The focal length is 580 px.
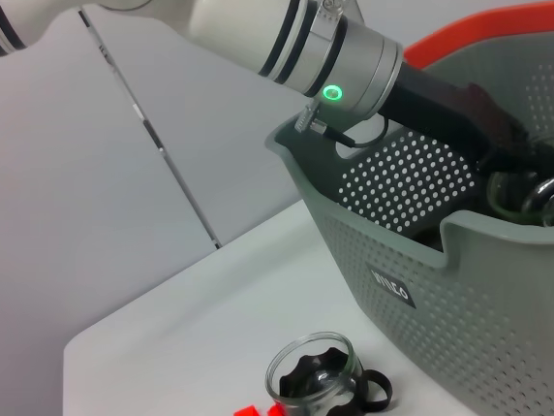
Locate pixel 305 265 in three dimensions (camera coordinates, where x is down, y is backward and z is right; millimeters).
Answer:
(67, -682, 33)

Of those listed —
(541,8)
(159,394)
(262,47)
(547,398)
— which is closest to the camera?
(547,398)

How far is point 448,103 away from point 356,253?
0.419ft

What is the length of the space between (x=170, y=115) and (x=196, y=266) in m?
0.210

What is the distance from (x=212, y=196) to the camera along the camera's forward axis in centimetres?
81.6

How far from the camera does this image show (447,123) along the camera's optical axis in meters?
0.425

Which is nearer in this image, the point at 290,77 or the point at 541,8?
the point at 290,77

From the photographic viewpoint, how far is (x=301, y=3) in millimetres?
376

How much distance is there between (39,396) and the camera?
82.1 cm

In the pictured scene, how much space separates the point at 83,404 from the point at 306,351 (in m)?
0.278

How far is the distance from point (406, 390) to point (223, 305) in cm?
28.7

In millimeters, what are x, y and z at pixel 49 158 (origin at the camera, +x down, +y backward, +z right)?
(-60, -726, -278)

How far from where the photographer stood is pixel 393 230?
0.597m

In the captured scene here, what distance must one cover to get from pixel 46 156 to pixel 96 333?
0.239 metres

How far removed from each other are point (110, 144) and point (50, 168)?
3.04 inches

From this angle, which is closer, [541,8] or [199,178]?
[541,8]

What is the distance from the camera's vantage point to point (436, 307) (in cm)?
35.6

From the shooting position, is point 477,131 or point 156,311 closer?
point 477,131

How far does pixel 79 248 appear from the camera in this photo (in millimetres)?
773

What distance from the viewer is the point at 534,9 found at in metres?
0.494

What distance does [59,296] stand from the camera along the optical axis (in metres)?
0.784

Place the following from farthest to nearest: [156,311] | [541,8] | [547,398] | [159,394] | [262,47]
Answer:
[156,311] → [159,394] → [541,8] → [262,47] → [547,398]

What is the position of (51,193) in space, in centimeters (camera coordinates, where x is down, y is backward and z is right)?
(-1.8, -74.0, -28.0)
